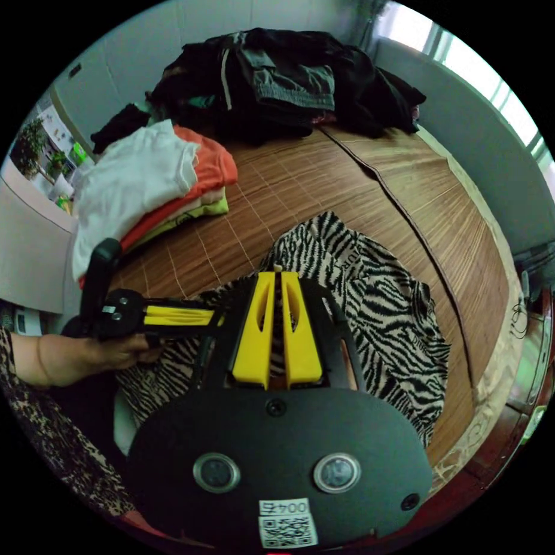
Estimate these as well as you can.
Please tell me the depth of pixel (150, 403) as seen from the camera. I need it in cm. 21.3 centimetres
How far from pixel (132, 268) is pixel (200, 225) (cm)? 17.9 centimetres
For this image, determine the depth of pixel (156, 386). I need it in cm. 22.5 centimetres
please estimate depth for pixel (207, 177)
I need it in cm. 24.8 centimetres
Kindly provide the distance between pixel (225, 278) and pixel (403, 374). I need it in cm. 38.8 centimetres
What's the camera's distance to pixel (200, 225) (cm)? 30.3 centimetres
